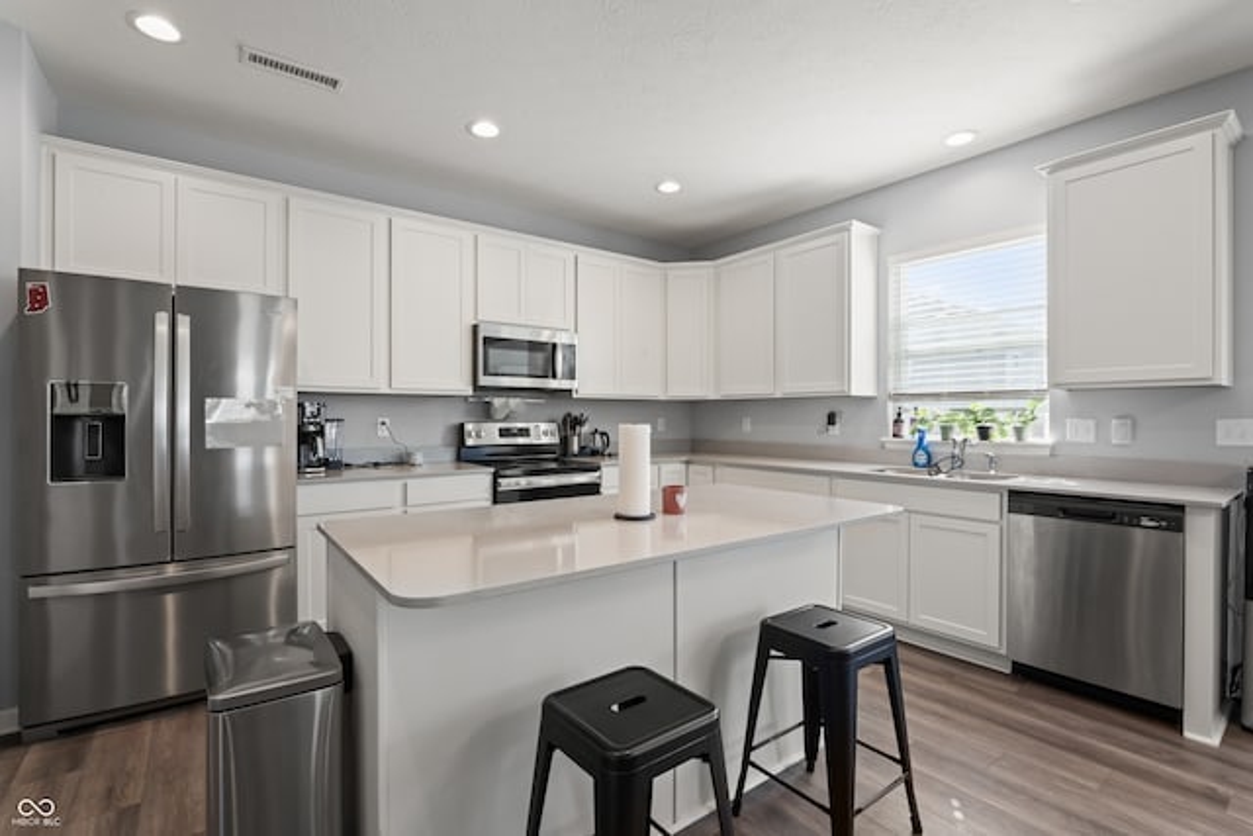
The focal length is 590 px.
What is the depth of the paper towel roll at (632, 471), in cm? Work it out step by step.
Edge pixels: (634, 423), (634, 520)
Real size ≈ 32.7 cm
Size in the image = 520 - 423 = 97 px
Depth = focal length × real size / size in the image = 590 × 32.7 / 97 = 198.9 cm
